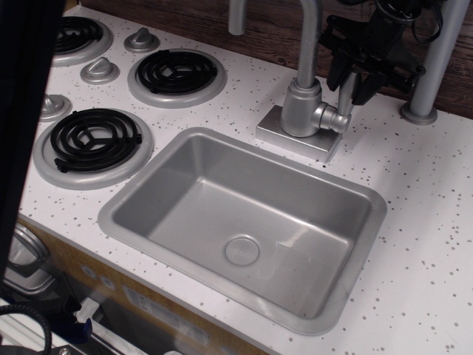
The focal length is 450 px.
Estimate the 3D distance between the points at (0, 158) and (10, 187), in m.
0.013
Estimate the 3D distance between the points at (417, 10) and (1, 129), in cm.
35.2
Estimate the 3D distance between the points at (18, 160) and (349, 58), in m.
0.358
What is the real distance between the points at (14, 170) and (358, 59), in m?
0.359
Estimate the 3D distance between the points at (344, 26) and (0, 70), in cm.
35.5
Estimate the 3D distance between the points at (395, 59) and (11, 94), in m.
0.356
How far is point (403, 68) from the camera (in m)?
0.410
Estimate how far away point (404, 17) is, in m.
0.371
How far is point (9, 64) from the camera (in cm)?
13.4
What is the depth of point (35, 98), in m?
0.145
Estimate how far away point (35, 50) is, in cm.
13.8
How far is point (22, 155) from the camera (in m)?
0.153
